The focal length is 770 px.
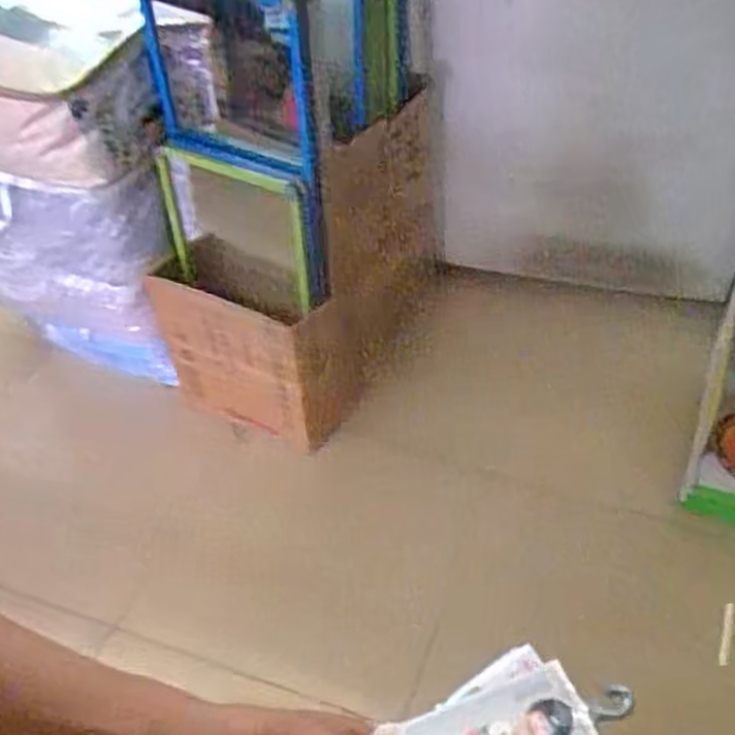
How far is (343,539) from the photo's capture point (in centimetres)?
192.8

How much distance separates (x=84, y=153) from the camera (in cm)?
150.6

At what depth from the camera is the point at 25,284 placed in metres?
1.822

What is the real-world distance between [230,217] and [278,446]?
0.546m

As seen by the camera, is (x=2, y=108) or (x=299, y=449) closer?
(x=2, y=108)

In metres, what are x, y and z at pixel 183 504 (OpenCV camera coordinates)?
(-0.466, 0.364, 2.057)

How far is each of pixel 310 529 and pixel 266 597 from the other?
20.6 centimetres

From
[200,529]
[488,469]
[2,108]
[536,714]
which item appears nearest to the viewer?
[536,714]

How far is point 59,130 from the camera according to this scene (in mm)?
1461

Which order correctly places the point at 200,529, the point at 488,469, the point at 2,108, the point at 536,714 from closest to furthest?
the point at 536,714, the point at 2,108, the point at 488,469, the point at 200,529

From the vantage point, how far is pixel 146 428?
6.810 feet

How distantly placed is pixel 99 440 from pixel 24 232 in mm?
632

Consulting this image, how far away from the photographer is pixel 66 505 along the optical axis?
2160 mm

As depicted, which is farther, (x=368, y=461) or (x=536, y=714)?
(x=368, y=461)

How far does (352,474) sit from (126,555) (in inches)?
25.60

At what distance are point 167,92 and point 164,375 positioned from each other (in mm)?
651

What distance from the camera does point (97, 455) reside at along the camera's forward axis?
2.136 metres

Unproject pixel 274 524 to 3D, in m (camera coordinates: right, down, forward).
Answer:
(-0.227, 0.404, 1.962)

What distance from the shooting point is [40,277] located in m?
1.784

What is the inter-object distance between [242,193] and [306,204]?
15.3 cm

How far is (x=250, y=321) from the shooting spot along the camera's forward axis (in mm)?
1573

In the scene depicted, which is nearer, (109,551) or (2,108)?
(2,108)

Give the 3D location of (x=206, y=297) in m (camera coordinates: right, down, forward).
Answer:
(-0.313, -0.132, 1.629)
